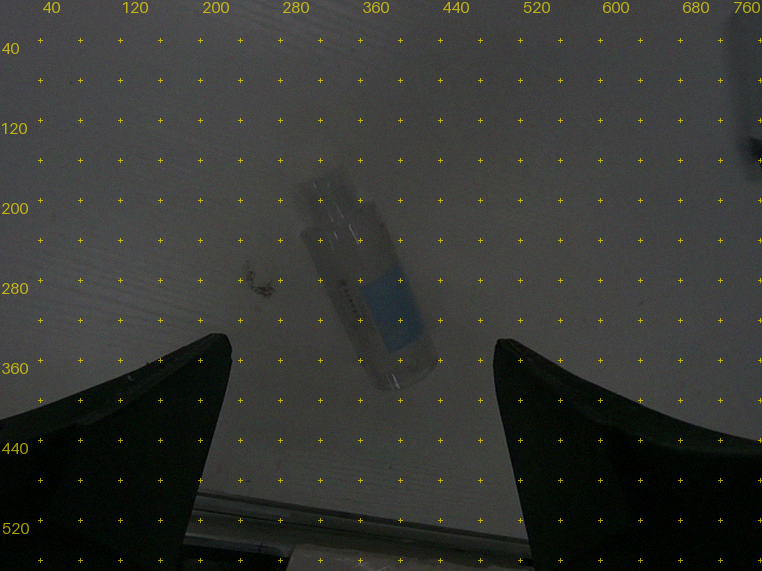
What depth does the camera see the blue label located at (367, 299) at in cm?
roughly 22.1 cm
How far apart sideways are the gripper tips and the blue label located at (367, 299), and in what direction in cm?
right by 0.1 cm
